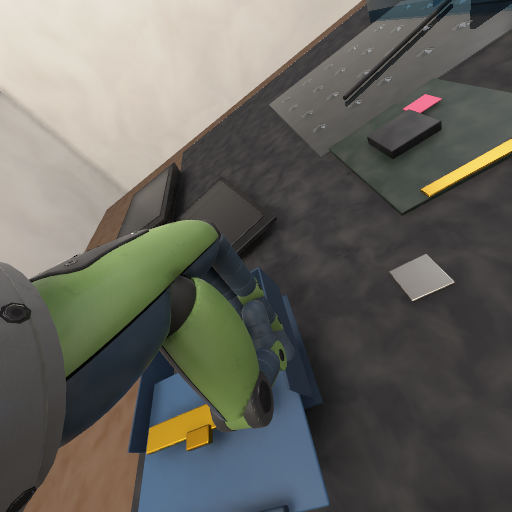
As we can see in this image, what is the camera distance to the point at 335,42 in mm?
972

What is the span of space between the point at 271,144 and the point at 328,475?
774mm

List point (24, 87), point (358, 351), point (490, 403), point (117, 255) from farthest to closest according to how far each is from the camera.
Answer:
point (24, 87) > point (358, 351) > point (490, 403) > point (117, 255)

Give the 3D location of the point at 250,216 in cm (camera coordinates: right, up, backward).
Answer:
(-1.2, 8.5, -50.8)

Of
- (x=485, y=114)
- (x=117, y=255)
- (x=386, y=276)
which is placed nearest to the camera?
(x=117, y=255)

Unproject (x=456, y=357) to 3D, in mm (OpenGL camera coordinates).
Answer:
(200, -101, -235)

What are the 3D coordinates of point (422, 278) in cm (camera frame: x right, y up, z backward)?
(20.4, -2.8, -28.8)

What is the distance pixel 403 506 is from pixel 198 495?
0.609 ft

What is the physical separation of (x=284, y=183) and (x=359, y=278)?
334mm

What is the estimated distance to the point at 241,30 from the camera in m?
1.562

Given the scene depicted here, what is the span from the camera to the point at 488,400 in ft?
0.683

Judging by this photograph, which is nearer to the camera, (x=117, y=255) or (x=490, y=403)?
(x=117, y=255)

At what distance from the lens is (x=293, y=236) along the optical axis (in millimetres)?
459

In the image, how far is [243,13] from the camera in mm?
1510

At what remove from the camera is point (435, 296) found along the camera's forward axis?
27.4 centimetres

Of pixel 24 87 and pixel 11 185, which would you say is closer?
pixel 11 185

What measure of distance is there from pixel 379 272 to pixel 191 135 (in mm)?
2026

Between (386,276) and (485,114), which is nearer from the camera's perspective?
(386,276)

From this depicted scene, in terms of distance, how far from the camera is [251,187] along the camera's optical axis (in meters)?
0.663

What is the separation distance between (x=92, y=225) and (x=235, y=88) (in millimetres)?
1447

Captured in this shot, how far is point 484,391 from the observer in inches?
8.36

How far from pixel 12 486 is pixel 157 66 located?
2160mm

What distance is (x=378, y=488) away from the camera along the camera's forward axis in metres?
0.214
